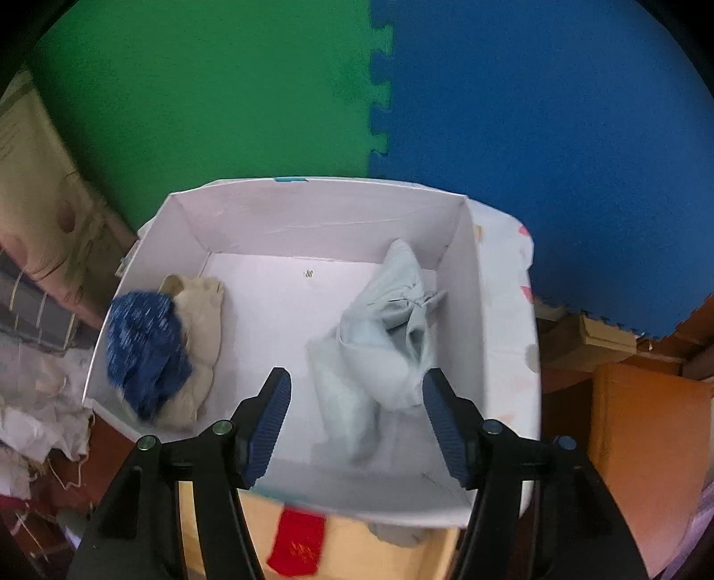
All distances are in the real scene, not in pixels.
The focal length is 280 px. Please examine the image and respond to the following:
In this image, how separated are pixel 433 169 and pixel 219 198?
0.29m

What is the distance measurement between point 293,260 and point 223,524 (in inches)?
11.42

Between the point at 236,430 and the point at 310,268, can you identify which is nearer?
the point at 236,430

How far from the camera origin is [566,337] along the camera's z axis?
627 millimetres

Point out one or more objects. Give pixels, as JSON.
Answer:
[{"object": "white box", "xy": [464, 285]}]

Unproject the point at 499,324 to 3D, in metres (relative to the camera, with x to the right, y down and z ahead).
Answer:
(0.168, 0.017, 0.282)

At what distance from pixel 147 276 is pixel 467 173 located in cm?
42.8

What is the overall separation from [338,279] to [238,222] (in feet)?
0.42

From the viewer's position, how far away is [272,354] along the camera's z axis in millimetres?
260

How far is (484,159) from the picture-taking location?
0.31 metres

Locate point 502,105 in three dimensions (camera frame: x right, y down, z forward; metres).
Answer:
(0.187, -0.256, 0.234)

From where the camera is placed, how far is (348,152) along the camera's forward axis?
0.35 m

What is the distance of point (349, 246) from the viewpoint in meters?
0.28

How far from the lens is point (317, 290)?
290 mm

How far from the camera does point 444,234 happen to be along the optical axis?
0.817 feet

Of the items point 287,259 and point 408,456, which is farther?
point 287,259

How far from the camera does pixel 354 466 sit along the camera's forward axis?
0.700 feet

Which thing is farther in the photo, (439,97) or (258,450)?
(439,97)
